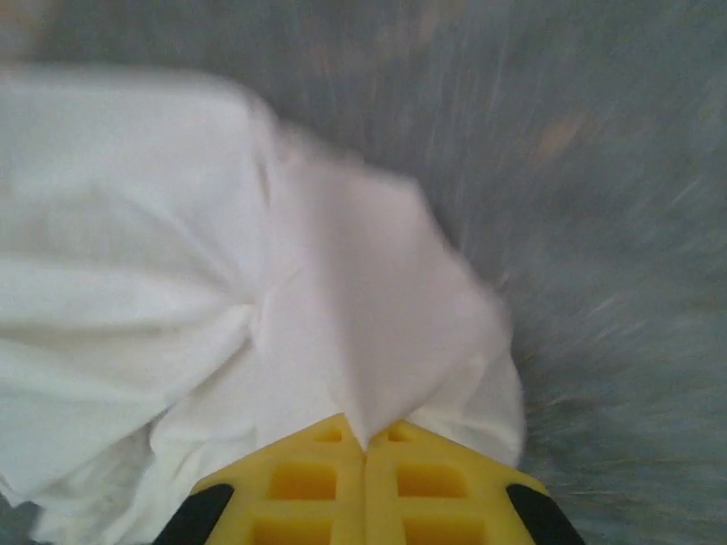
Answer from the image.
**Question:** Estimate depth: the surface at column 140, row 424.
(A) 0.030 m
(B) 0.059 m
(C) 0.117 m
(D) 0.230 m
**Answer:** (D)

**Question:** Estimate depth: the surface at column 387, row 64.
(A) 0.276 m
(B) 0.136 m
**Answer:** (A)

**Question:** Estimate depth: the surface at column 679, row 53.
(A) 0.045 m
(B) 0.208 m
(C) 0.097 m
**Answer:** (B)

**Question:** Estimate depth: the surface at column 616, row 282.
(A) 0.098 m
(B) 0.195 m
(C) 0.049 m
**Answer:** (B)

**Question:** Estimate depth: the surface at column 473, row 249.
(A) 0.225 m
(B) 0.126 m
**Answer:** (A)

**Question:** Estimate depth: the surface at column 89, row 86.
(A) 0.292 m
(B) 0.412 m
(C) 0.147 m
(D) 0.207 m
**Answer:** (A)

